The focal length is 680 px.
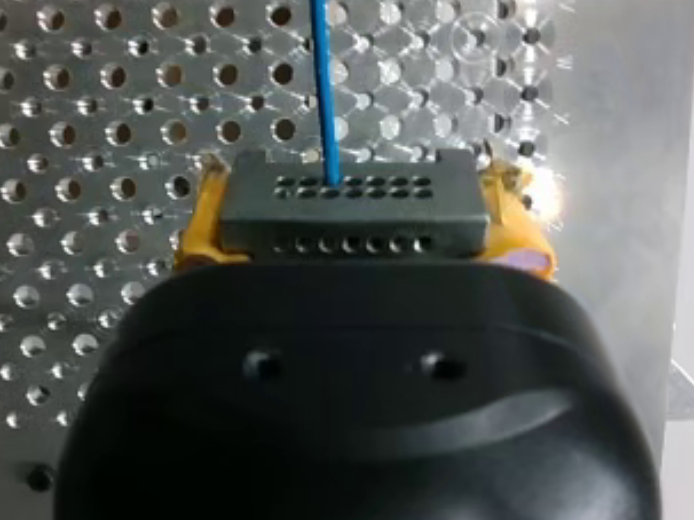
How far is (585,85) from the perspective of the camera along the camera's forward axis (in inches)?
10.20

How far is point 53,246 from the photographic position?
0.843 feet

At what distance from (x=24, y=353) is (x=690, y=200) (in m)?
0.27

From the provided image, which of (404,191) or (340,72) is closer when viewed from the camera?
(404,191)

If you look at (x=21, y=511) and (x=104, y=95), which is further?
(x=21, y=511)

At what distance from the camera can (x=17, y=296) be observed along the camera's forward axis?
0.852ft

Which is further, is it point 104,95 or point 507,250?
point 104,95

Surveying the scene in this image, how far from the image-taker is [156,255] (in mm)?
260

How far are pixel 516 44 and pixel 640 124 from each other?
0.185ft

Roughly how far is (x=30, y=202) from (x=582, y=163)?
8.19 inches

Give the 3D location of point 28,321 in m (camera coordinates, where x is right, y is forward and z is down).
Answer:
(-0.123, 0.262, 0.024)

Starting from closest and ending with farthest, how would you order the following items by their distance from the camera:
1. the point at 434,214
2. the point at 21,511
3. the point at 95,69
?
the point at 434,214 → the point at 95,69 → the point at 21,511

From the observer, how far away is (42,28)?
0.24 m

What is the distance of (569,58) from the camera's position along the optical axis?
25.7 cm

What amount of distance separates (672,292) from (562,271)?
0.04m

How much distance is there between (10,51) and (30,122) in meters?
0.03

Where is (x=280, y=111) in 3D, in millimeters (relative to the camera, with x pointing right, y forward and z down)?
(-25, 253, -55)

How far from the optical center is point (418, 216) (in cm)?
12.0

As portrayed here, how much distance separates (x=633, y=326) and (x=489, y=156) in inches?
3.58

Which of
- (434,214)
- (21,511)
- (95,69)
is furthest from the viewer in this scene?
(21,511)

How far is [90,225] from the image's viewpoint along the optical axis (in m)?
0.26

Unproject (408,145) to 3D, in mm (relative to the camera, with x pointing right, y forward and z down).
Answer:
(23, 259, -43)

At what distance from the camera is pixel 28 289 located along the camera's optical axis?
26.0 centimetres
